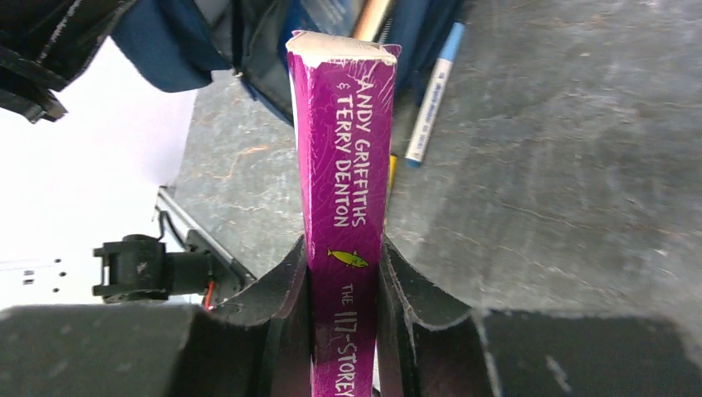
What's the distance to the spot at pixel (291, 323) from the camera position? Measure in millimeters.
approx. 74 mm
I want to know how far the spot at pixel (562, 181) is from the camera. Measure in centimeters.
approx. 23.1 cm
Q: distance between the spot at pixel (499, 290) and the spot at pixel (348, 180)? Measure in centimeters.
approx. 20.1 cm
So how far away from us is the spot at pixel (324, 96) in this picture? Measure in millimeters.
approx. 85 mm
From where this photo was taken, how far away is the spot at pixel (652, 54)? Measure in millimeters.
approx. 205 mm
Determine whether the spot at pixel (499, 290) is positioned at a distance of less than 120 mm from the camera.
no
